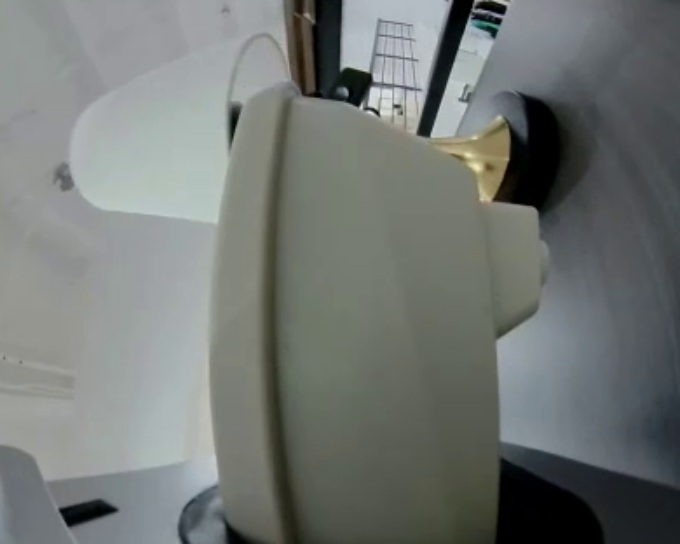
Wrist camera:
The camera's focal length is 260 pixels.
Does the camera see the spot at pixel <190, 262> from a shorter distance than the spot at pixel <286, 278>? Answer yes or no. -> no
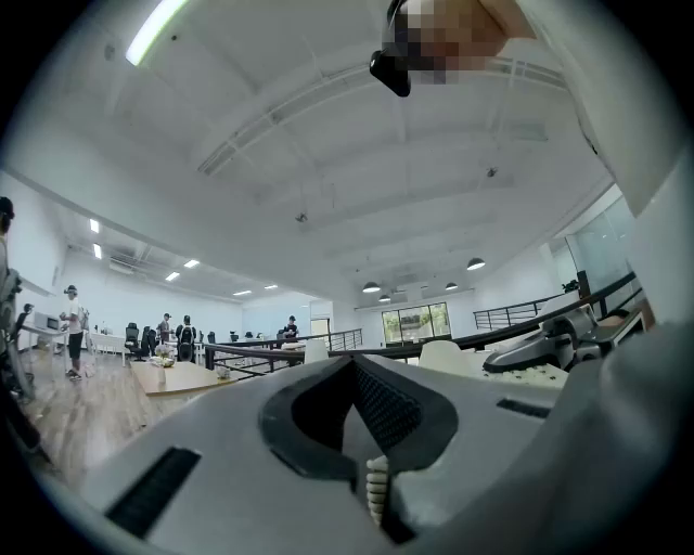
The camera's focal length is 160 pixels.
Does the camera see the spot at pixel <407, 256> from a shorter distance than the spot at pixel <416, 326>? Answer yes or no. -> yes
